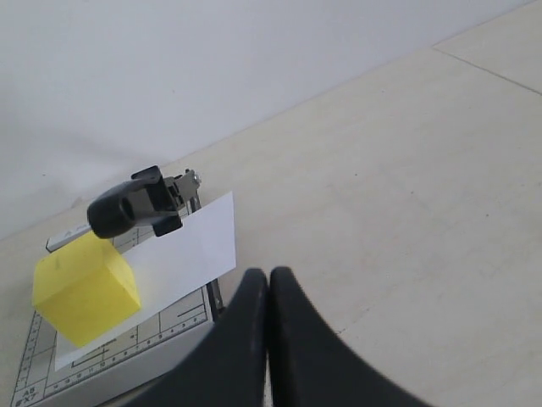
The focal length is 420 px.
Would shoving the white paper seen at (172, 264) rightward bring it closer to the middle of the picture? Yes
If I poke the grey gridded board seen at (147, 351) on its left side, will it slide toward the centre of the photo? Yes
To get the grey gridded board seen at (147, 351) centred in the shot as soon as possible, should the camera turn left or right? Left
